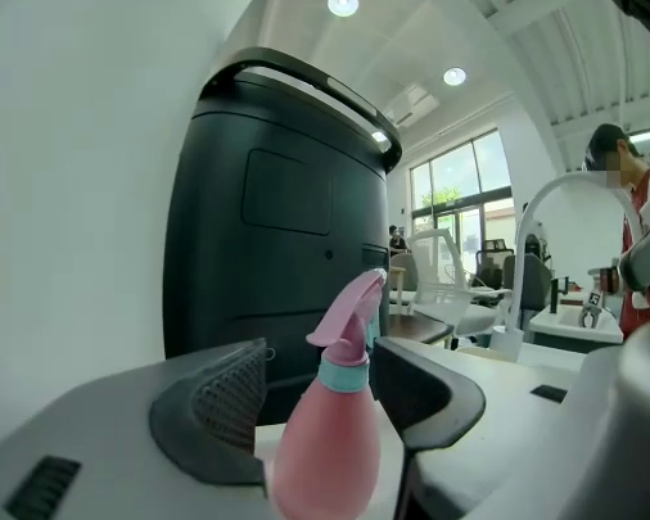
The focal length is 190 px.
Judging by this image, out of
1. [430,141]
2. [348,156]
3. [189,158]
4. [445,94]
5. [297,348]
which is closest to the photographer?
[189,158]

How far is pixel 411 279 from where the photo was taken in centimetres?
137.3

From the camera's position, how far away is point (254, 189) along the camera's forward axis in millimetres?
266

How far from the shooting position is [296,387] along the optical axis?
0.30m

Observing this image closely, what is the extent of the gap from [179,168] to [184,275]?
156mm

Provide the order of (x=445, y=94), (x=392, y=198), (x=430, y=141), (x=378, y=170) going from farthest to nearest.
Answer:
(x=392, y=198) > (x=430, y=141) > (x=445, y=94) > (x=378, y=170)

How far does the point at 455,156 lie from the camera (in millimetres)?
4608

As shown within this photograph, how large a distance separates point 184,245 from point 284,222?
0.15m

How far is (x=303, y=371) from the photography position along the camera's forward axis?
312mm

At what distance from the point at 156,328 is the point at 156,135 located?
0.592 feet

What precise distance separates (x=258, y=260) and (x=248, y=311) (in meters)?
0.08

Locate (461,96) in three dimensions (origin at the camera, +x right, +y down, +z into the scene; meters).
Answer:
(3.463, -4.039, 3.343)

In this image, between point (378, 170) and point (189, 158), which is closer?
point (189, 158)

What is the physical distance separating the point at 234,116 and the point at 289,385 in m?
0.45

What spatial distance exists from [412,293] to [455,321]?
1.778 ft

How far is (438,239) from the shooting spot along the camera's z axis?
94.3 cm

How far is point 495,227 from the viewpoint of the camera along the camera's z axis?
389.9cm

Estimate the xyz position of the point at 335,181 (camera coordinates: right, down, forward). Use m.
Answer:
(0.021, -0.151, 0.356)

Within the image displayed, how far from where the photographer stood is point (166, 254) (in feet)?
0.70

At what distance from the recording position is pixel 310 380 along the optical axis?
31.8 centimetres

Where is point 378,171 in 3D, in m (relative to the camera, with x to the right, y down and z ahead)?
(0.137, -0.225, 0.458)

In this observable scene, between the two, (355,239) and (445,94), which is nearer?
(355,239)
